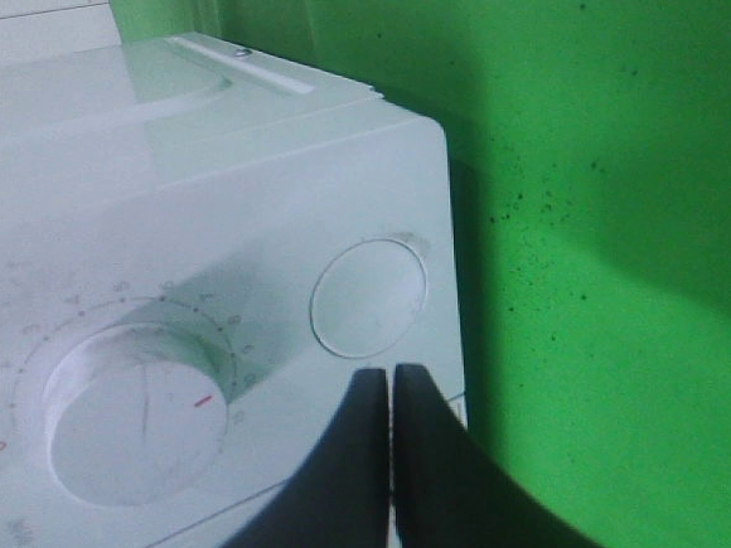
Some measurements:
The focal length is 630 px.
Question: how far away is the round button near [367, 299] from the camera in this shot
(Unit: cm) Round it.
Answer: About 17 cm

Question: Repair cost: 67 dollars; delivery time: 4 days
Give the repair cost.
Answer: 67 dollars

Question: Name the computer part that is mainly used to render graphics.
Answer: The GPU (graphics card)

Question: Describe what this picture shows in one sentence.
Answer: A dark two-fingered gripper is in front of a white appliance with a round dial and a flat circular button, set on a bright green surface.

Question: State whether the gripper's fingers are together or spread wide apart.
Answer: Close together

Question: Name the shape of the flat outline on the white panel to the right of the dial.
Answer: Circle

